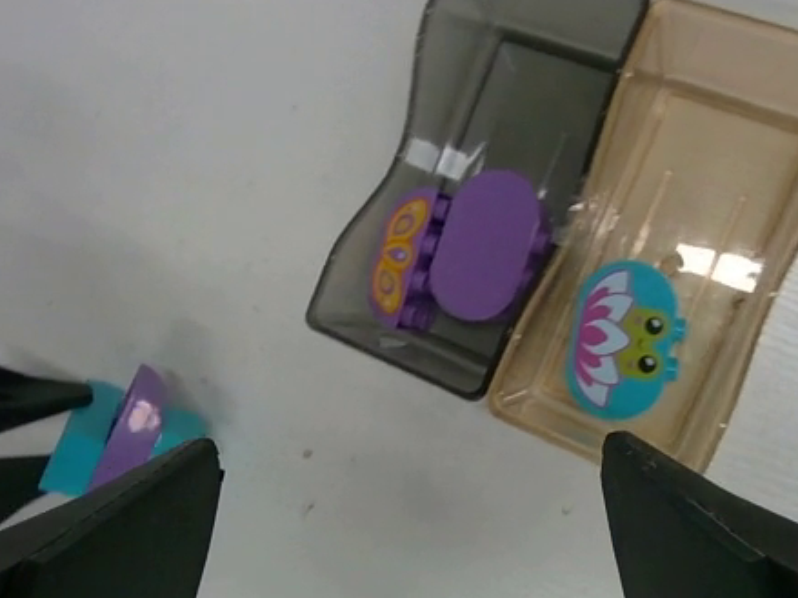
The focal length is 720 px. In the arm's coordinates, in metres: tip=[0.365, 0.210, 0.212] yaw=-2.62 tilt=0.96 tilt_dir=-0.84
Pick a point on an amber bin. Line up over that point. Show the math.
Amber bin: at (740, 115)
Spot straight below the gripper: (543, 422)
Offset right in the image ≈ 0.087 m
Offset up in the image ≈ 0.128 m
Image right, in the arm's axes = (cos(yaw), sin(yaw)) = (cos(-2.62), sin(-2.62)) = (-0.867, -0.498)
Image up, in the arm's axes = (-sin(yaw), cos(yaw)) = (0.498, -0.867)
Move = offset right × image right + offset up × image up = 0.087 × (-0.867, -0.498) + 0.128 × (0.498, -0.867) = (-0.012, -0.154) m
New position = tip + move = (0.365, 0.210) + (-0.012, -0.154) = (0.353, 0.056) m
Distance to move = √((-0.012)² + (-0.154)²) = 0.154 m
Lined up before moving (within 0.02 m)? 0.154 ≥ 0.02, so no
